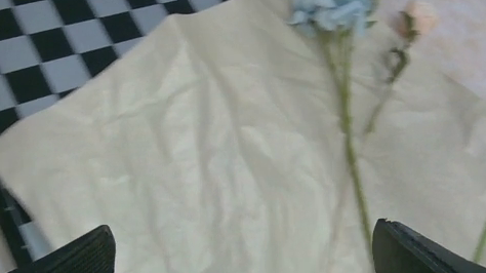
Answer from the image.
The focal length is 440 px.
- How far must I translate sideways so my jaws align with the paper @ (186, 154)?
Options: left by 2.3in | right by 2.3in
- left by 2.3in
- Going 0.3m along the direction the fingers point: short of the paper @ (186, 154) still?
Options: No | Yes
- No
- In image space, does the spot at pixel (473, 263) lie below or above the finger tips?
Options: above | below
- below
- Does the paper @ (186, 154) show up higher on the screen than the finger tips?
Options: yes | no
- yes
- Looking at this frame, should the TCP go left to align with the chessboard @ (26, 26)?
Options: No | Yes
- Yes
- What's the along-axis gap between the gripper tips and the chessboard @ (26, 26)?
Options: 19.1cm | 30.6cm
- 30.6cm
